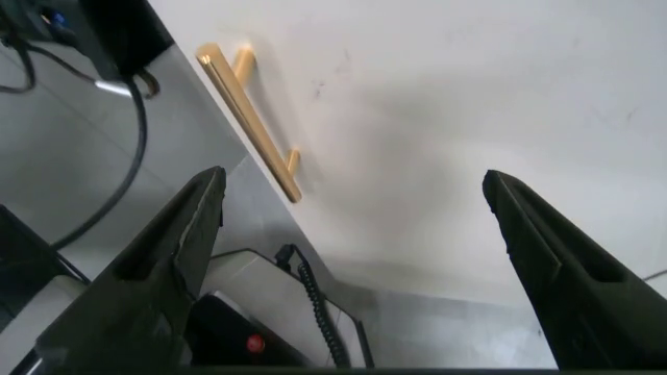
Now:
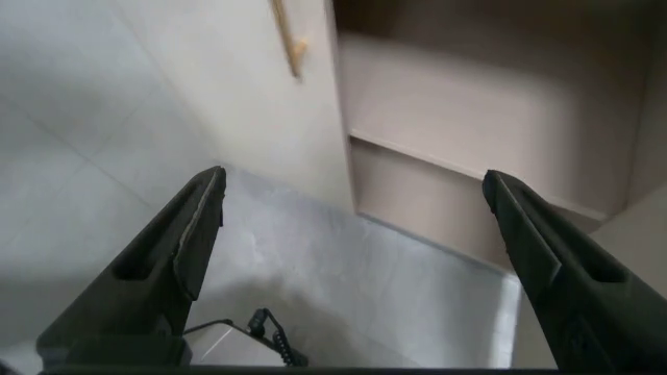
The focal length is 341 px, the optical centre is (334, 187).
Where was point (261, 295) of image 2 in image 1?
[293, 234]
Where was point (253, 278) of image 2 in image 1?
[287, 217]
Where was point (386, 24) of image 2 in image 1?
out of view
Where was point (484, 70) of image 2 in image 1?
out of view
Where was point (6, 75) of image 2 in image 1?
out of view
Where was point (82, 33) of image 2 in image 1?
out of view
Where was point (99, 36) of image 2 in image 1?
out of view
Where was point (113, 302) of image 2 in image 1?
on the gripper
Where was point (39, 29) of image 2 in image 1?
out of view
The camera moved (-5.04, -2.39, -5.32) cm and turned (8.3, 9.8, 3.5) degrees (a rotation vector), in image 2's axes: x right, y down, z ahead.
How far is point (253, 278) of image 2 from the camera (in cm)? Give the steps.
Match in image 1: (287, 217)
Lens distortion: small
With the camera's turn undone = (287, 217) rotated by (-8.3, -9.8, -3.5) degrees = (227, 275)
Parallax in x = 227 − 253 = -26 px
Pixels from centre = 227 − 334 = -107 px
Depth = (focal length × move right − pixels from centre × move ahead) ÷ parallax = (341 × (-5.04) − (-107) × (-5.32)) ÷ (-26) = (-1718.64 − 569.24) ÷ (-26) = -2287.88 ÷ (-26) = 88.0 cm
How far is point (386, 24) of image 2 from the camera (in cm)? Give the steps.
Match in image 1: out of view, so can't triangulate
Estimated depth ≈ 65.8 cm
